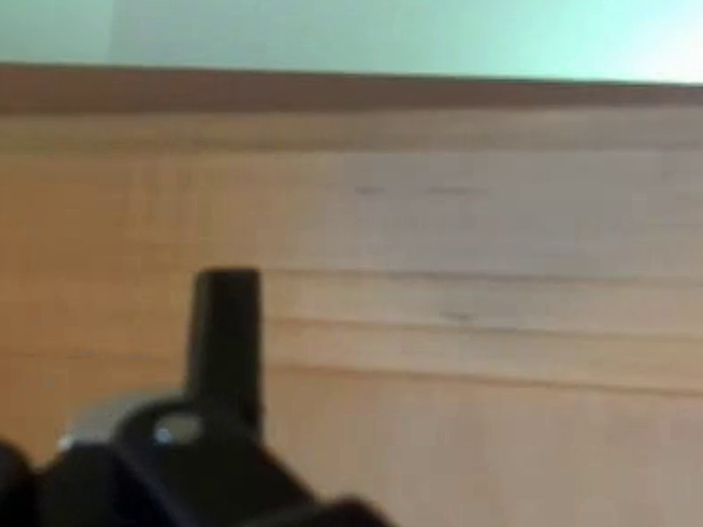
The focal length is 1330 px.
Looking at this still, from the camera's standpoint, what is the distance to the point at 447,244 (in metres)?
0.32

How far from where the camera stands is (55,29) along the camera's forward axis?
2.049 feet

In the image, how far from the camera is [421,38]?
0.66 metres

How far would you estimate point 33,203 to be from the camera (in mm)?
334

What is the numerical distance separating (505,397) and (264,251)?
0.07m

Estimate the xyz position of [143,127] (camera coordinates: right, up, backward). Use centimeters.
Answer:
(-5.4, 3.5, -33.8)

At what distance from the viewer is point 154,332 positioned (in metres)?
0.32

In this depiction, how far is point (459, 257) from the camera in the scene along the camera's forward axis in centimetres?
32.0

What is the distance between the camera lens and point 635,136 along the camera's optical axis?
32.0 centimetres

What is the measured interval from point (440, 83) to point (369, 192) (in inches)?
1.31

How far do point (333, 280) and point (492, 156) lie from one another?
0.162 feet

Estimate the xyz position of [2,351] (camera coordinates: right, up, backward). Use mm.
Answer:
(-87, -22, -328)

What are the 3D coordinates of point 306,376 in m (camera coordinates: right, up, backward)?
(-0.011, -0.027, -0.320)

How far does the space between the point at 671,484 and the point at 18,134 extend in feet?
0.60

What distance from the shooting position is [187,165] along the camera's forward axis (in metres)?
0.33

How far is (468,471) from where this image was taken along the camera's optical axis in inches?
12.12
